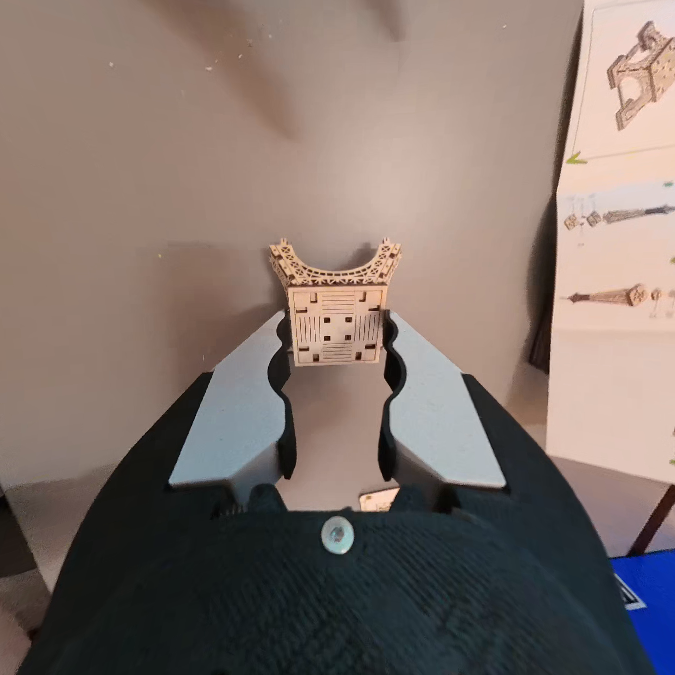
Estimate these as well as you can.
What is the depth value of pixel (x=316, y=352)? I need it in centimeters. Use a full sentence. Pixel (x=316, y=352) lies at roughly 14.9cm from the camera.
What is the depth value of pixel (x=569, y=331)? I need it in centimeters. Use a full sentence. Pixel (x=569, y=331) lies at roughly 18.3cm from the camera.
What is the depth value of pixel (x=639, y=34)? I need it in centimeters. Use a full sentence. Pixel (x=639, y=34) lies at roughly 13.9cm from the camera.
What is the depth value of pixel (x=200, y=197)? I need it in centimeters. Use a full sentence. Pixel (x=200, y=197) lies at roughly 15.5cm from the camera.
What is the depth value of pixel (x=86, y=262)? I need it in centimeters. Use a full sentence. Pixel (x=86, y=262) lies at roughly 16.1cm from the camera.
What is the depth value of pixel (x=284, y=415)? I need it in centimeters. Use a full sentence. Pixel (x=284, y=415) lies at roughly 7.7cm from the camera.
